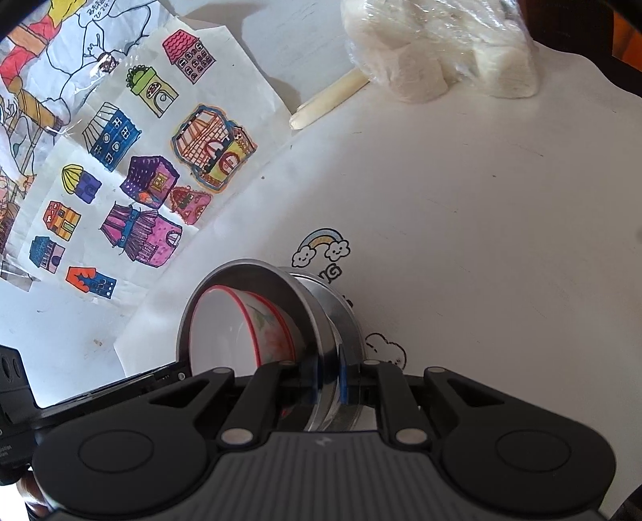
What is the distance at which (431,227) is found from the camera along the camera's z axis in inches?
9.05

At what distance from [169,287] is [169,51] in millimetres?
290

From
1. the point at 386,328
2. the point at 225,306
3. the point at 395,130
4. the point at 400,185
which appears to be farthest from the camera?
the point at 395,130

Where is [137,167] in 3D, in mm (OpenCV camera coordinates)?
(-209, -123, 267)

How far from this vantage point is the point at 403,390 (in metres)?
0.077

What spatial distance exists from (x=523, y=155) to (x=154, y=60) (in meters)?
0.364

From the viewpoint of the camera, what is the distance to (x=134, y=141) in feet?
0.808

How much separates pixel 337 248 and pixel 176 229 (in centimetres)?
22.7

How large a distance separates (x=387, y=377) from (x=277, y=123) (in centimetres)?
33.5

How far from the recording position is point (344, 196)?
11.04 inches

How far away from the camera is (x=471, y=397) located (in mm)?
73

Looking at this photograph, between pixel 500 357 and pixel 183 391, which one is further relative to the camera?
pixel 500 357

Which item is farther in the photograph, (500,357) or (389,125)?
(389,125)

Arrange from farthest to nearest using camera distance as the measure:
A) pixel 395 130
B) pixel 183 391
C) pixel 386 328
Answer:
pixel 395 130 > pixel 386 328 > pixel 183 391

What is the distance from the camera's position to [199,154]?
304mm

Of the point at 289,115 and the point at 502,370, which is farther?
the point at 289,115

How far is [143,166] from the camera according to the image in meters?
0.272

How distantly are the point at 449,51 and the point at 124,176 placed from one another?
0.366 meters

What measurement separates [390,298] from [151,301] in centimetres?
32.8

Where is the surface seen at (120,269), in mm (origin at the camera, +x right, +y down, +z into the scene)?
(-277, -12, 334)

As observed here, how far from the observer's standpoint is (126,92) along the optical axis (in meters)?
0.204

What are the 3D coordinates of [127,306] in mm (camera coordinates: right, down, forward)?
(-297, 42, 376)

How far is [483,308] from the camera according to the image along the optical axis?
0.192 m
